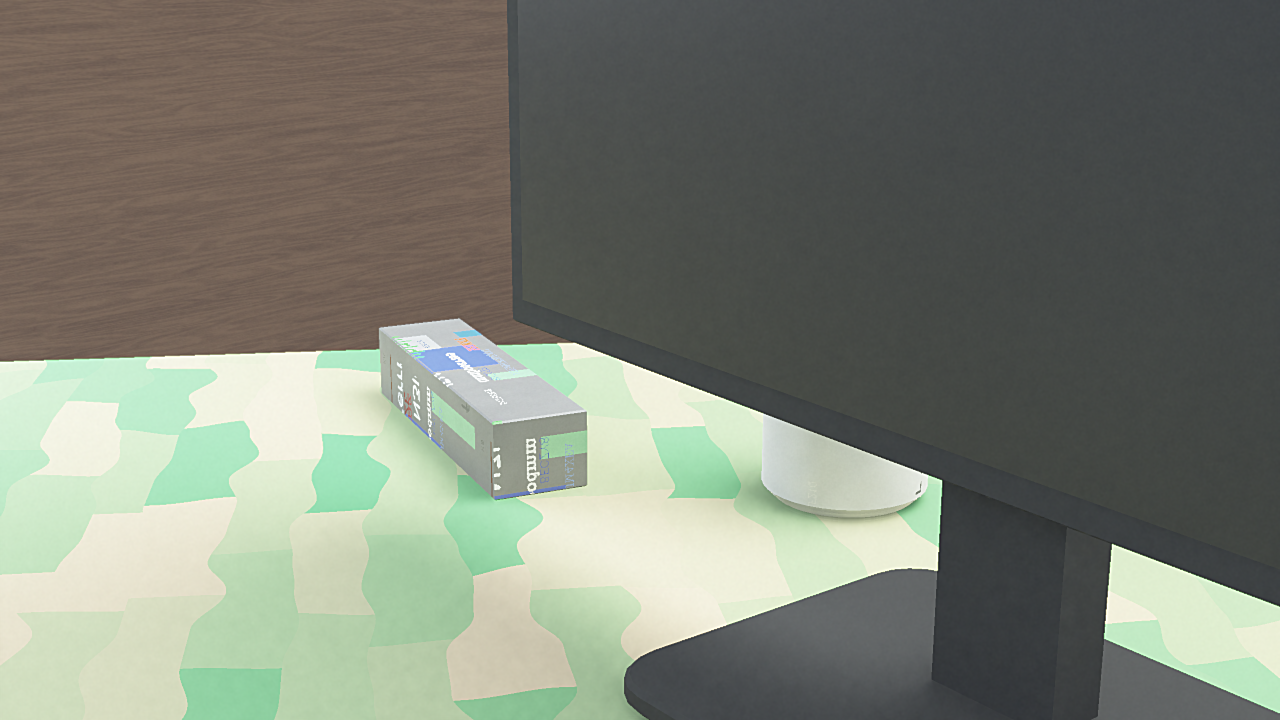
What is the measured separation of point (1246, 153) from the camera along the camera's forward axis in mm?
491

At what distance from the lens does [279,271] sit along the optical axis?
3.382 meters

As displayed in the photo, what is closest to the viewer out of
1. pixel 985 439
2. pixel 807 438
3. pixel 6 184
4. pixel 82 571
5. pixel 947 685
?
pixel 985 439

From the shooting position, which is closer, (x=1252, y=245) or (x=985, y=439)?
(x=1252, y=245)

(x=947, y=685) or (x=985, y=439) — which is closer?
(x=985, y=439)

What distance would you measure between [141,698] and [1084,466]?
348 millimetres

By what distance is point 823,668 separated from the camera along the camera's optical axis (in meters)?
0.651

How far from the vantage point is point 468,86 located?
11.762 feet

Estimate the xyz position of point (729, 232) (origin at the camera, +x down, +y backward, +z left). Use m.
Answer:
(-0.049, -0.673, -0.034)

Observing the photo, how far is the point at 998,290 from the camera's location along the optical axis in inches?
22.50

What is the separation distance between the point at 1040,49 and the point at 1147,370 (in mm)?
103

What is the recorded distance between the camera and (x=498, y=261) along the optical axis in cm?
373.4

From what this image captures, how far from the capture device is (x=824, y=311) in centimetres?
63.9

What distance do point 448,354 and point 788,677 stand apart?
1.160 feet

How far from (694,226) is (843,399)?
0.098 metres

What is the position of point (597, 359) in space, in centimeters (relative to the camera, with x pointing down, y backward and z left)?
(0.0, -106.8, 2.6)

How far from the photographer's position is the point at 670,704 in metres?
0.624
